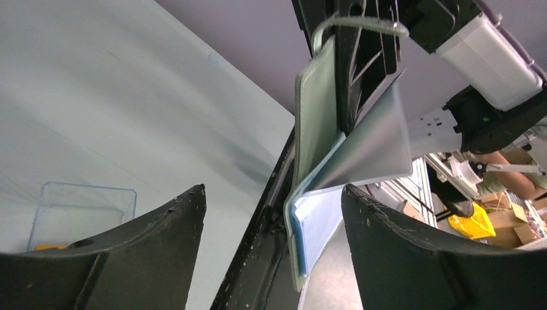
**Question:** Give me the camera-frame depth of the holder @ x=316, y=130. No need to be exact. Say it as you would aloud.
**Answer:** Fifteen centimetres

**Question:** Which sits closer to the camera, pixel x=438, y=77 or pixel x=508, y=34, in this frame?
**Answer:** Pixel x=508, y=34

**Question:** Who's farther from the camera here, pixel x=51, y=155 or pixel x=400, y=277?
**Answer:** Pixel x=51, y=155

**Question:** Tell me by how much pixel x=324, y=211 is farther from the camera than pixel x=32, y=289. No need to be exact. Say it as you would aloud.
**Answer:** Thirteen centimetres

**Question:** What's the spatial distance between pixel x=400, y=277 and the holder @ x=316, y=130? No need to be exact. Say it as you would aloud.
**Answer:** Nine centimetres

